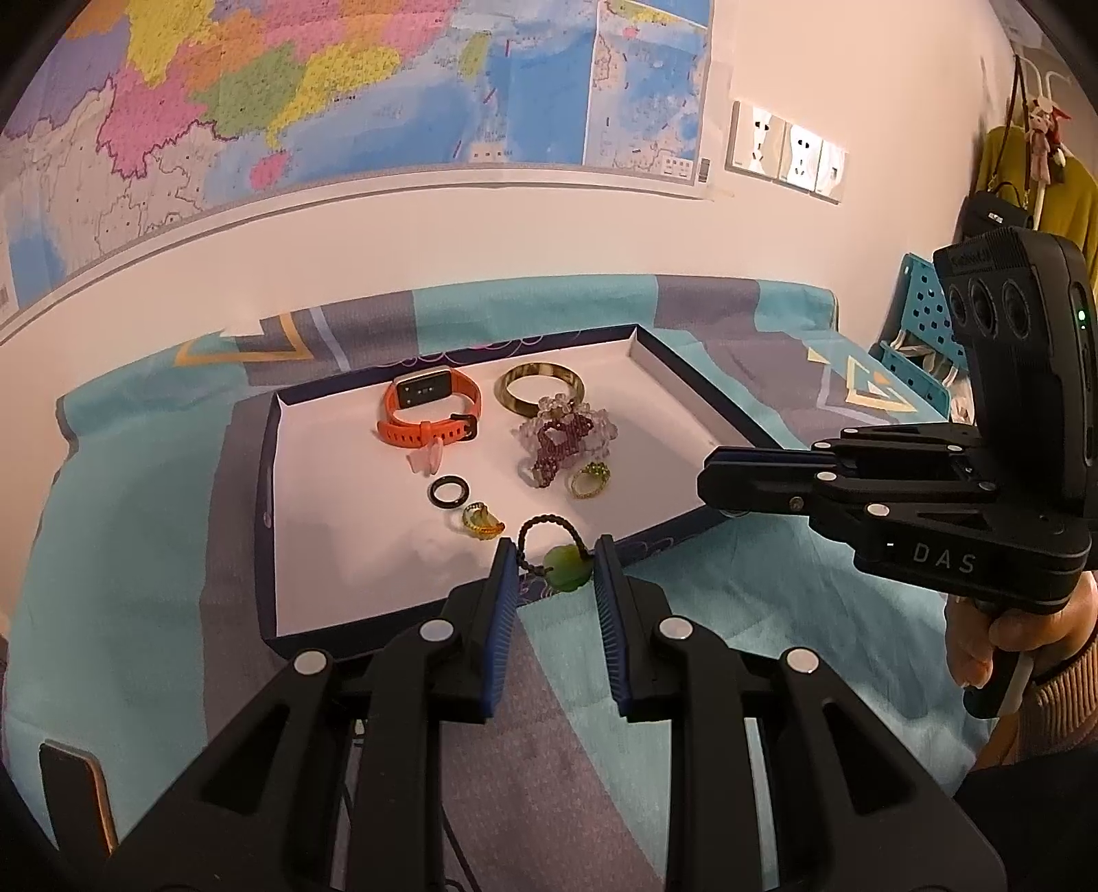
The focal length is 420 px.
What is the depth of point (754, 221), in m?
0.432
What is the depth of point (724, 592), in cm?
19.8
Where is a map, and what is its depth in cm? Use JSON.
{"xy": [577, 91], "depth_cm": 27.7}
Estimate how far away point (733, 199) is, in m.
0.402
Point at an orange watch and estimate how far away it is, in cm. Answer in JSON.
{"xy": [429, 385], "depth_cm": 28.2}
